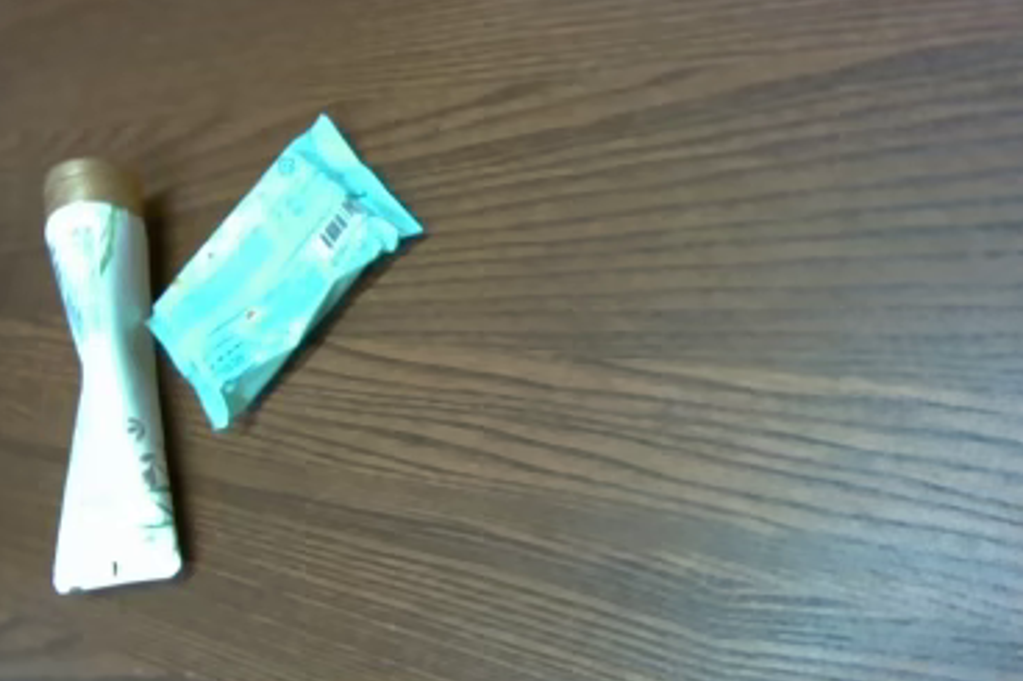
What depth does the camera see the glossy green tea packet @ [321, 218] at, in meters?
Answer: 0.401 meters.
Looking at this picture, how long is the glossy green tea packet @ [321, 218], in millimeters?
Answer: 125 millimeters.
